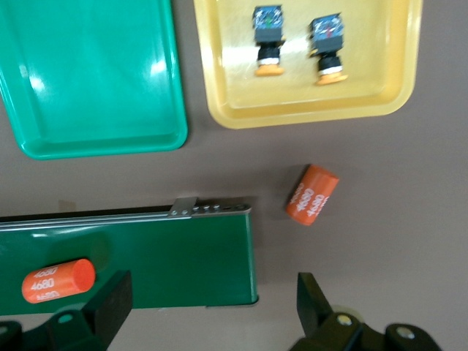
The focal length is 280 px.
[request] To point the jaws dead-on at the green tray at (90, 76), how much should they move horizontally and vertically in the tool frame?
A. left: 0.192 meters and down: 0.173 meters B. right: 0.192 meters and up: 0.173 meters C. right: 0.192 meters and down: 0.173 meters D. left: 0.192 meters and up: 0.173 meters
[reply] D. left: 0.192 meters and up: 0.173 meters
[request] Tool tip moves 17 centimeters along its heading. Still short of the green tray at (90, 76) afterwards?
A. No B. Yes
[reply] B. Yes
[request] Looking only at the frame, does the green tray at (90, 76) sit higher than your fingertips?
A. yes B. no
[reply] A. yes
